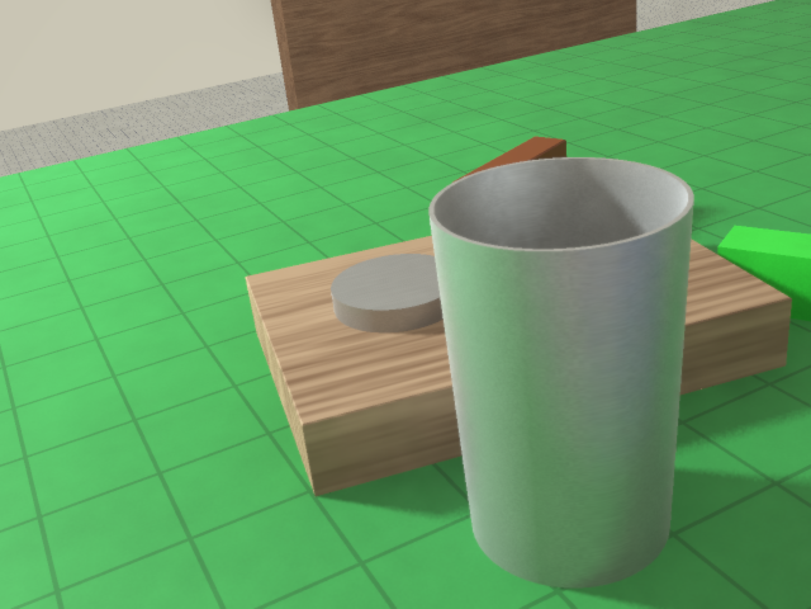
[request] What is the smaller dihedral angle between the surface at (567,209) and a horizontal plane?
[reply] 88 degrees
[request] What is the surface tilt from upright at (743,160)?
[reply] 90 degrees
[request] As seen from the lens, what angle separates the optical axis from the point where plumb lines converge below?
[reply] 64 degrees
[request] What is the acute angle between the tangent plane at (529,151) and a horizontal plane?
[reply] 1 degree
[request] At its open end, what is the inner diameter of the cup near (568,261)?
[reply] 6.7cm
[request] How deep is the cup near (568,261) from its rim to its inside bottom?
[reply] 10.6cm
